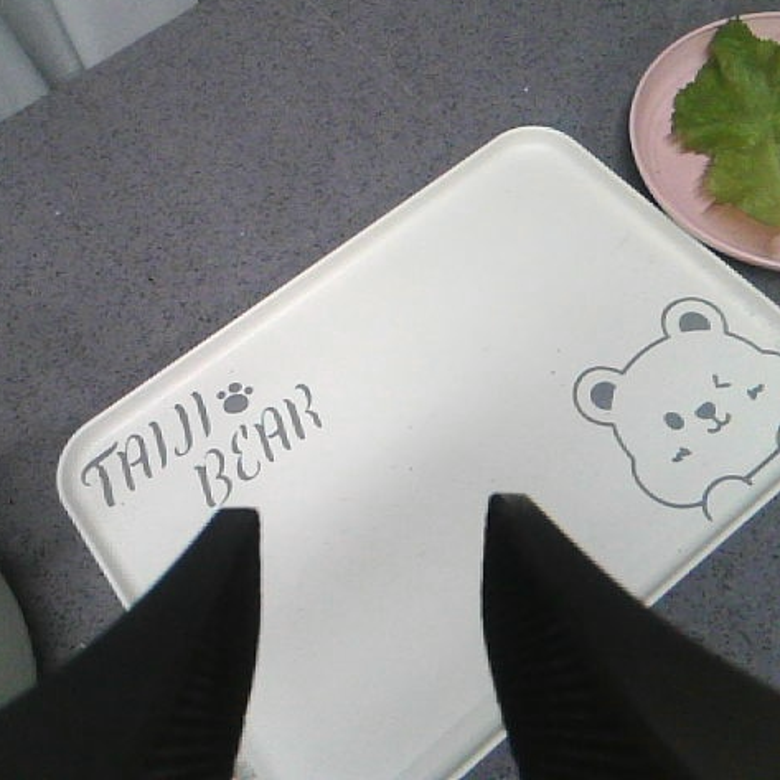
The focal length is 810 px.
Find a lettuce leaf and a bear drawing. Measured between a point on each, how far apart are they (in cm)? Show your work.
Lettuce leaf: pixel (779, 112), depth ≈ 50.2 cm
Bear drawing: pixel (706, 404), depth ≈ 44.5 cm
Offset in the image plane ≈ 18.8 cm
Depth offset = 50.2 − 44.5 = 5.7 cm
Straight-line distance = √(offset in the image plane² + depth offset²) = √(18.8² + 5.7²) = 19.6 cm
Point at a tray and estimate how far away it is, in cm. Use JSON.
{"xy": [523, 333], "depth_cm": 47.4}
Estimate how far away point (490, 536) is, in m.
0.111
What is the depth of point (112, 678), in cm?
7.3
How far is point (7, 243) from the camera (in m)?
0.551
